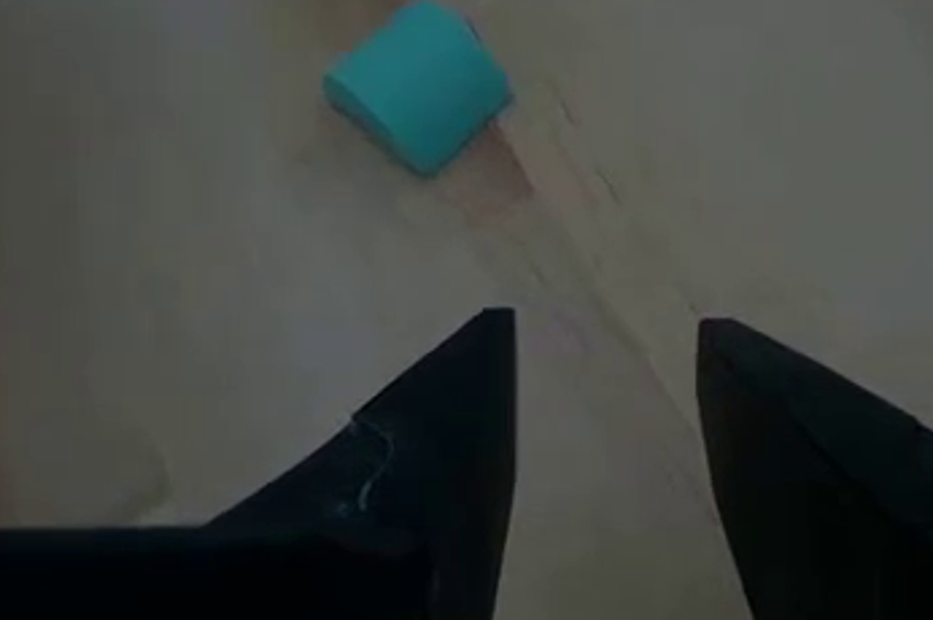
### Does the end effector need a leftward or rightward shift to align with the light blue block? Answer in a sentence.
The light blue block lies to the gripper's left.

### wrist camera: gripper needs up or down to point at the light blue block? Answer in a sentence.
To line up on the light blue block, the camera view shows the gripper should go up.

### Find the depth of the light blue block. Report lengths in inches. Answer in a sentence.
The estimated depth of the light blue block from the camera is 7.6 inches.

